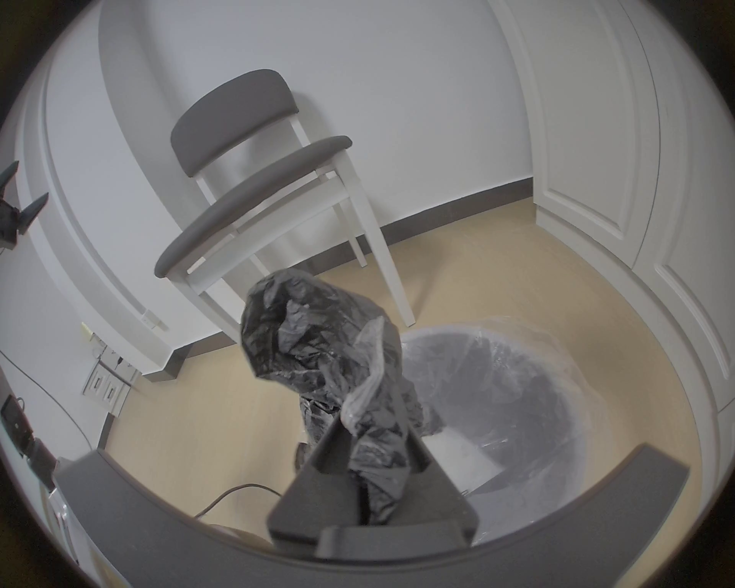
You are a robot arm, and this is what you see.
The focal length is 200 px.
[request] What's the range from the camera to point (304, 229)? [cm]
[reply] 77 cm
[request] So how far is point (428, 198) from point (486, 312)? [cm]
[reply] 51 cm
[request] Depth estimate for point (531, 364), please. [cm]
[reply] 13 cm
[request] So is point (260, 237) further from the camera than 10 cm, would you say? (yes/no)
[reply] yes
